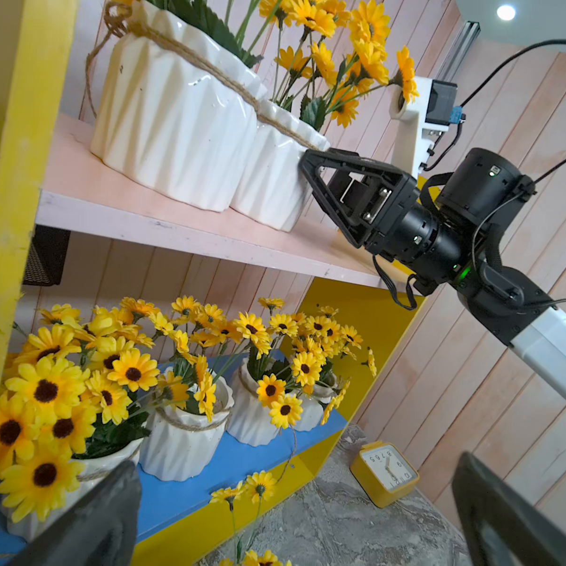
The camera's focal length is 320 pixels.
**Question:** can u tell if the twine seen at (114, 18) is left or right of gripper
**Answer:** Left!

**Question:** To line the hand up with the blue board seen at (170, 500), how far left or right, and how far up or down in millimeters?
**Answer:** 123 mm left and 225 mm down, then it's aligned.

**Question:** how far away is the blue board from the camera in this shot
Measure in millimeters.
**Answer:** I'd say 311 mm.

**Question:** 400 mm forward along the gripper axis — would that still leave it short of the twine seen at (114, 18)? (yes/no)
**Answer:** no

